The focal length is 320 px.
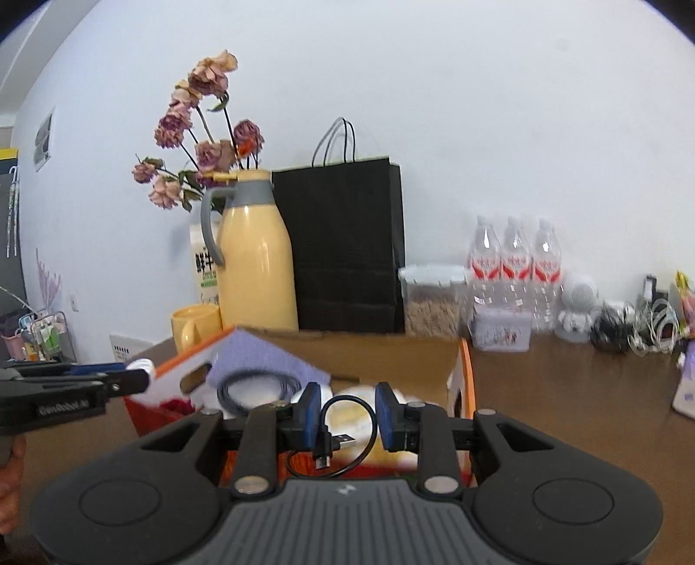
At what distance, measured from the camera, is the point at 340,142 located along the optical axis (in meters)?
0.632

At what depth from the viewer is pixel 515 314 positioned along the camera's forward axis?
0.499 metres

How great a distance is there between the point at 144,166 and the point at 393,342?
2.250 feet

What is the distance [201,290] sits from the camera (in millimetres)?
631

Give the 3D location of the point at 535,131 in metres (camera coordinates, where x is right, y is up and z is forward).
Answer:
(0.379, 0.367, 0.495)

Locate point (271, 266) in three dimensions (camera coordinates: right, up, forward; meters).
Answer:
(-0.126, 0.078, 0.516)

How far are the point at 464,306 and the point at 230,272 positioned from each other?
403 millimetres

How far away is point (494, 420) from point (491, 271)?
0.545 m

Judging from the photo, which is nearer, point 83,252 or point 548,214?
point 548,214

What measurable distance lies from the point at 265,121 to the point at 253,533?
0.827 m

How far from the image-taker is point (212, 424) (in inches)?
3.16

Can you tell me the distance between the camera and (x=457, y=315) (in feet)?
1.734

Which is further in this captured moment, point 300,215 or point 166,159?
point 166,159

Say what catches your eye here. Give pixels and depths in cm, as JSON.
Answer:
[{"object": "brown table", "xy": [565, 391], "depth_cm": 36.3}]

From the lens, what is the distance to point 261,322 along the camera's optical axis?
52.8cm

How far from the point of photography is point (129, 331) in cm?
107.3

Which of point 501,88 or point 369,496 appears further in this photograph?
point 501,88

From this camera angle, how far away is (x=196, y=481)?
0.052 meters
